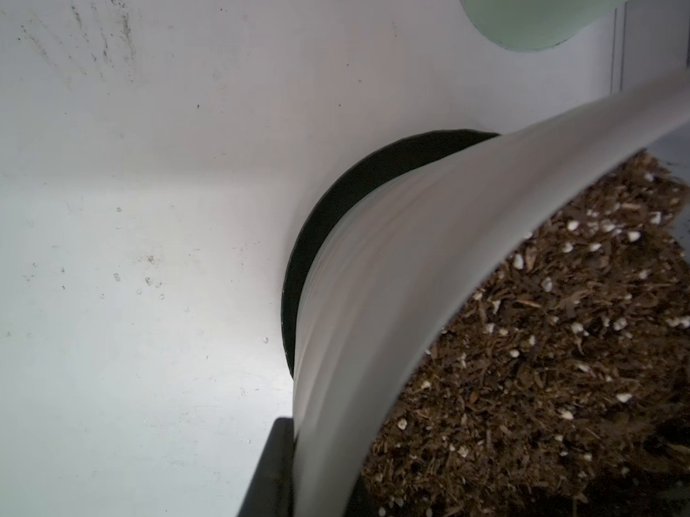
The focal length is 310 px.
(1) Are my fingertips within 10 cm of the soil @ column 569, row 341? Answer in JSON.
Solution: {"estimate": false}
